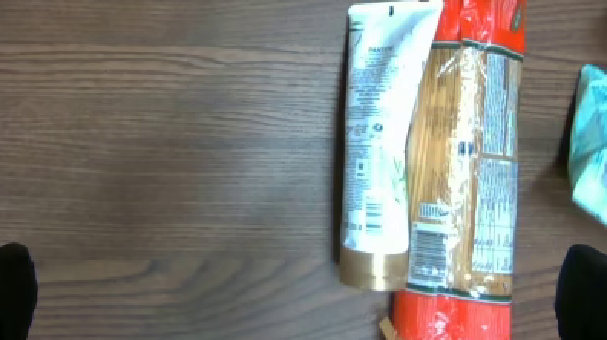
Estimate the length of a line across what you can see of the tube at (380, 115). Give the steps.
Actual size ≈ 20.8 cm
Edges: (358, 286), (396, 3)
Size in pixels = √((396 − 358)² + (286 − 3)²) = 286 px
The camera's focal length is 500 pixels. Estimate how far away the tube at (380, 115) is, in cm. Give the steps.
Distance from the camera = focal length × actual size ÷ size in pixels = 500 × 20.8 ÷ 286 = 36.4 cm
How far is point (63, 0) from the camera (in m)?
0.386
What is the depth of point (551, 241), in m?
0.397
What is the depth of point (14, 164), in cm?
36.9
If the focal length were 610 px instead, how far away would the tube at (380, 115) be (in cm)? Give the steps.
Distance from the camera = focal length × actual size ÷ size in pixels = 610 × 20.8 ÷ 286 = 44.4 cm
